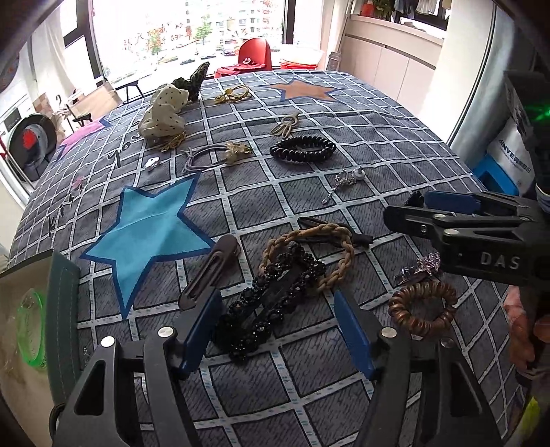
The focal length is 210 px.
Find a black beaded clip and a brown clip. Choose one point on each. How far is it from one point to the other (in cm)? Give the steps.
Black beaded clip: at (272, 303), depth ~ 11.5 cm
Brown clip: at (210, 272), depth ~ 12.9 cm
Gap across the image ~ 4.2 cm
Depth gap = 12.9 - 11.5 = 1.4 cm
Straight-line distance = sqrt(gap across the image**2 + depth gap**2) = sqrt(4.2**2 + 1.4**2) = 4.4 cm
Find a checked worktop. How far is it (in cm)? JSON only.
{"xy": [361, 144], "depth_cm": 21.4}
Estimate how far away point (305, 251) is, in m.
0.140
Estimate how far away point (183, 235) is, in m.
0.145
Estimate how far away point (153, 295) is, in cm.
11.9
